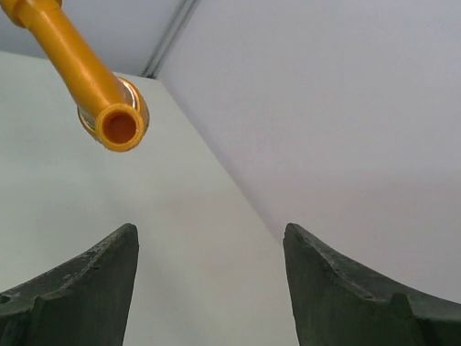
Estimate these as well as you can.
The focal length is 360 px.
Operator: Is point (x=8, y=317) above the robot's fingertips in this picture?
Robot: no
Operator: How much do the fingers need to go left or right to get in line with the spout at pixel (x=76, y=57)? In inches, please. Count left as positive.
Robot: 2.3
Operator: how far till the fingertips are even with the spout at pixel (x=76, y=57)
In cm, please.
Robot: 6.3
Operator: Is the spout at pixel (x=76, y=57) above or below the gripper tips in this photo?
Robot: above
